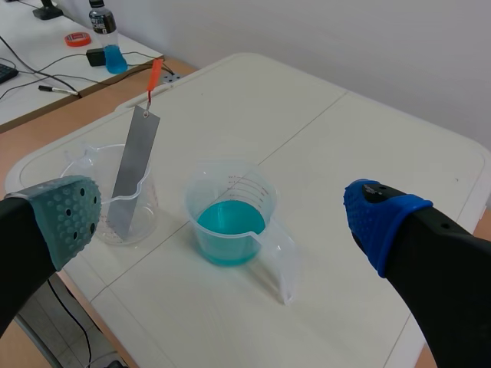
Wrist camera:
> Give the 3D distance separating the small bottle at <101, 17> and the blue solution at <116, 64>.
153 millimetres.
> the blue solution at <116, 64>, width
60 millimetres.
